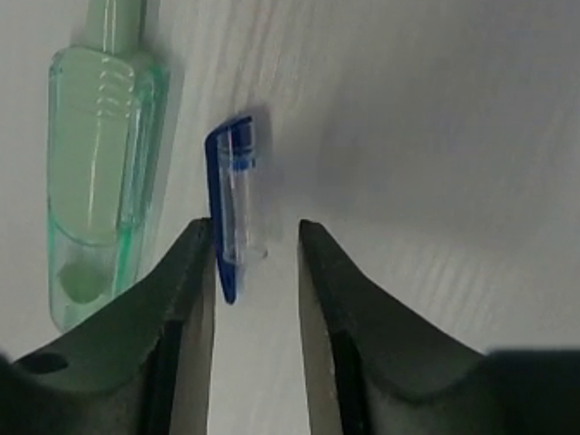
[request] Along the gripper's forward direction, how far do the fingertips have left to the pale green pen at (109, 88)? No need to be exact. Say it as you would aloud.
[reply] Twenty-seven millimetres
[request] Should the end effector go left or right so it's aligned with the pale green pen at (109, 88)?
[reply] Left
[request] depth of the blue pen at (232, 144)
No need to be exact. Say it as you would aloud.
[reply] One hundred fifty-five millimetres
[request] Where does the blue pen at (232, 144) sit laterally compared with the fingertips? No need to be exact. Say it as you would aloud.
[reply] Left five millimetres
